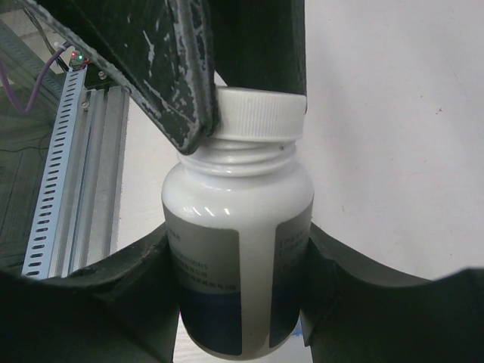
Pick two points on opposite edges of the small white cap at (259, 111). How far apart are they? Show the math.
True span ≈ 1.2 cm
Edge pixels: (257, 140), (262, 91)
Span in pixels = √((262 - 257)² + (140 - 91)²) = 49 px
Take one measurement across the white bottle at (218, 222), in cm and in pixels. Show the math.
True span ≈ 4.8 cm
Edge pixels: (164, 216), (308, 232)
Span in pixels = √((308 - 164)² + (232 - 216)²) = 145 px
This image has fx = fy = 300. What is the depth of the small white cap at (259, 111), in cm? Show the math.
Distance from the camera = focal length · true span / span in pixels = 300 · 1.2 / 49 = 7.3 cm
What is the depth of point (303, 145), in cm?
36.3
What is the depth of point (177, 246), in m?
0.096
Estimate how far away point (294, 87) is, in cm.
9.7
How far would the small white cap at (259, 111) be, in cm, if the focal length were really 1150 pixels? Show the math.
Distance from the camera = focal length · true span / span in pixels = 1150 · 1.2 / 49 = 28.2 cm
